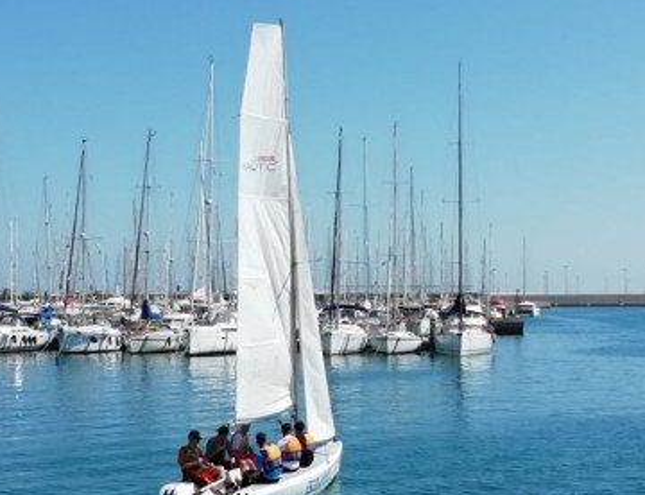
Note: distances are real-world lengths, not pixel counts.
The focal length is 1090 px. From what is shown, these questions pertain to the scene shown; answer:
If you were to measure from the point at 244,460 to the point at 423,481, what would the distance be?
25.6ft

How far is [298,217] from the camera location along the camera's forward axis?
29.1 meters

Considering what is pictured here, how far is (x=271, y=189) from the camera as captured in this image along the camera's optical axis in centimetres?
2788

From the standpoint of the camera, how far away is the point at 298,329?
29.4 metres

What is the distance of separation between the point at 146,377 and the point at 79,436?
88.4 ft

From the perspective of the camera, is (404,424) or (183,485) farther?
(404,424)

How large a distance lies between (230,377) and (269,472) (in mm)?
42887

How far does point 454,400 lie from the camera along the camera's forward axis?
56601 millimetres

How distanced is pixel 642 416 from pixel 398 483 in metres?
21.6

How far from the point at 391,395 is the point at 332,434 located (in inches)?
1111

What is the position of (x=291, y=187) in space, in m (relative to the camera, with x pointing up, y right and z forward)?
(1.57, -0.83, 28.66)

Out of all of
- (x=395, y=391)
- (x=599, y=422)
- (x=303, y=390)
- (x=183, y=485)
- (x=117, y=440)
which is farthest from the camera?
(x=395, y=391)

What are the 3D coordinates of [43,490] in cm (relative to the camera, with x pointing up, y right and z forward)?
(-670, -769, 2949)

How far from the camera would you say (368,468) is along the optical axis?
3405 centimetres

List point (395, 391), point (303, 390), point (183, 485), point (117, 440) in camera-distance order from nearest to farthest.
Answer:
point (183, 485), point (303, 390), point (117, 440), point (395, 391)

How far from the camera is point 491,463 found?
3558 cm

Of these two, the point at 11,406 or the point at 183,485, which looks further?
the point at 11,406

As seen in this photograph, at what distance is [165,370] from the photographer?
73637mm

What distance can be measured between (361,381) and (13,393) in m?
21.1

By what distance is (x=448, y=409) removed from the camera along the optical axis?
52.2 meters

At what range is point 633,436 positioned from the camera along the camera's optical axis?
1672 inches

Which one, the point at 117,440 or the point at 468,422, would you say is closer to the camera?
the point at 117,440

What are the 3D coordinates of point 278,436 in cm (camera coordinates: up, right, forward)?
(-709, -165, 4049)
